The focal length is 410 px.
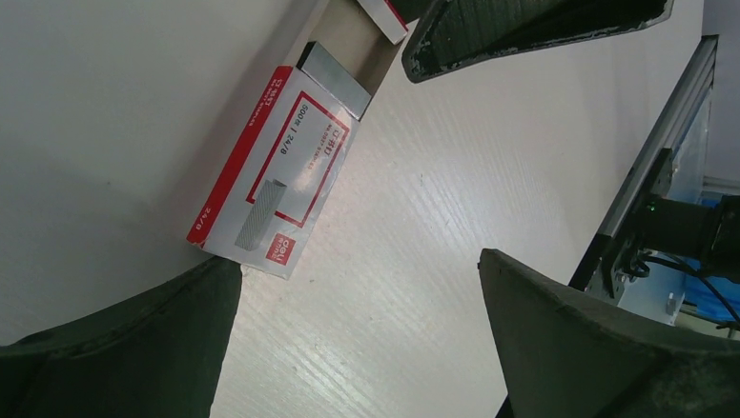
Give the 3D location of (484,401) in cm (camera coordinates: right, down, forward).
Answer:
(9.2, 15.4, 32.8)

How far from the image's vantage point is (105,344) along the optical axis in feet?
0.229

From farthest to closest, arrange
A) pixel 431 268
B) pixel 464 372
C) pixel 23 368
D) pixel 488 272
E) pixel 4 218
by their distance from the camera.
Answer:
1. pixel 464 372
2. pixel 431 268
3. pixel 488 272
4. pixel 4 218
5. pixel 23 368

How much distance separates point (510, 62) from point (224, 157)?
18.8cm

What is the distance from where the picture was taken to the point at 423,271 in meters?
0.236

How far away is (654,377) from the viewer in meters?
0.062

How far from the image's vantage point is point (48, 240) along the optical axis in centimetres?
11.2

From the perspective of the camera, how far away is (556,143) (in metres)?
0.317

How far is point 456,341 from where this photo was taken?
0.277 m

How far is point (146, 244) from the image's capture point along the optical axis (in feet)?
0.426

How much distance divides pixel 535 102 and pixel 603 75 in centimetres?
11.9

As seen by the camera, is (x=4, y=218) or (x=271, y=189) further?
(x=271, y=189)

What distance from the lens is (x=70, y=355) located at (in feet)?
0.201

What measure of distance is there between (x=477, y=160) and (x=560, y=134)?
11.2 centimetres

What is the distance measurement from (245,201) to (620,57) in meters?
0.379

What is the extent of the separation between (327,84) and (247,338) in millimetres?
104

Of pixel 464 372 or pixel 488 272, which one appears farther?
pixel 464 372

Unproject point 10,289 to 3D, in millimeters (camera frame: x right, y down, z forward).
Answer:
(-97, 22, 108)

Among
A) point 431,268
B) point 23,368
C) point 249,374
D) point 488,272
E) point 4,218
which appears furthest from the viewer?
point 431,268

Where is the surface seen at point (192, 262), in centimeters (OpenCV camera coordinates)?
(-6.2, 1.9, 14.1)

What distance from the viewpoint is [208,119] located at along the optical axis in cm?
13.5

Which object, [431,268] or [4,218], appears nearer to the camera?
[4,218]

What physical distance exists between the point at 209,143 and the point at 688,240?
0.512m
